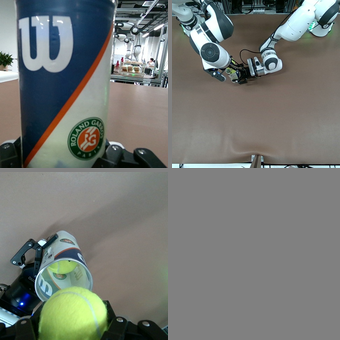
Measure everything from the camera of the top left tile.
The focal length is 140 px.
My fingers vs the can located at (x=65, y=84): how far apart, left to right, in m? Count right as positive. -> +0.006
